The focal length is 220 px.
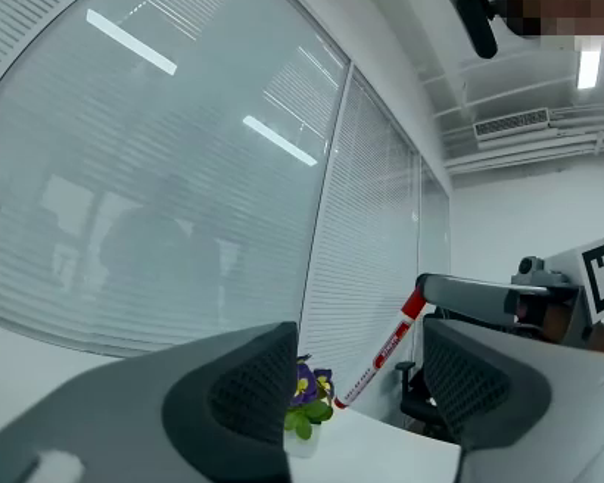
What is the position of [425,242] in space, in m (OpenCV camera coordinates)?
(1.036, 0.026, 1.700)

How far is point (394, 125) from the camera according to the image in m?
1.430

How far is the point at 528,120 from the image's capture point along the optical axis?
131.6cm

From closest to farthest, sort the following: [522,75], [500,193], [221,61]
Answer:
[221,61]
[522,75]
[500,193]

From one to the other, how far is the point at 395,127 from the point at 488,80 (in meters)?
1.575

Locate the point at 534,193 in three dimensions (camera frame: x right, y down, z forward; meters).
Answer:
(2.800, -0.528, 1.728)

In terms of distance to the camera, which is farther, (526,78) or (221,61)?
(526,78)

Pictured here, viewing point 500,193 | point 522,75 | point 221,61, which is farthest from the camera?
point 500,193

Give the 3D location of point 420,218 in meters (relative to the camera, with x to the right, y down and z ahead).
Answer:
(0.977, -0.178, 1.660)

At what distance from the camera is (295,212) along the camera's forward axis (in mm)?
840

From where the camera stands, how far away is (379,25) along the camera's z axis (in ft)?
4.436

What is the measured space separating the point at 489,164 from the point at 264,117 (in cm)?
270.3

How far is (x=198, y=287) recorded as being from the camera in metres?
0.624

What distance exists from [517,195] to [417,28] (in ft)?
7.688

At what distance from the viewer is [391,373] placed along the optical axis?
4.127 ft

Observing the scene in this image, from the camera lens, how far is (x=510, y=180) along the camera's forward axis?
1972 millimetres

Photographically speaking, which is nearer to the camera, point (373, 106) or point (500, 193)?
point (373, 106)

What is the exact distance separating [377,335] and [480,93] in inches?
111.78

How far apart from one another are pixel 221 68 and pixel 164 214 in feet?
1.648

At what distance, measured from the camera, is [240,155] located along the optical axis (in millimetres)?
702

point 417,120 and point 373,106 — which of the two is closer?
point 373,106

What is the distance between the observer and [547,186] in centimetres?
160.5

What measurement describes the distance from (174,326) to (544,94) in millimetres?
3694
